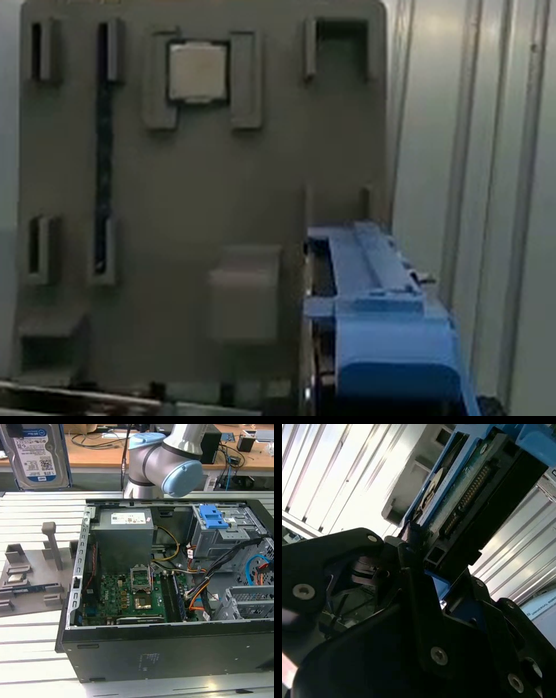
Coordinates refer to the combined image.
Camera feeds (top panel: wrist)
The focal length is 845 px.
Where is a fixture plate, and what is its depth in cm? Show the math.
Position in the image: (200, 183)
Edge pixels: (19, 196), (388, 203)
Span in the image = sqrt((388 - 19)^2 + (203 - 196)^2) = 369 px
Actual span: about 20.7 cm
Distance from the camera = focal length * actual span / span in the image = 845 * 20.7 / 369 = 47.4 cm
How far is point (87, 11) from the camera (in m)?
0.47
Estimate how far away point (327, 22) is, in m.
0.45
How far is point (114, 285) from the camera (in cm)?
47.3
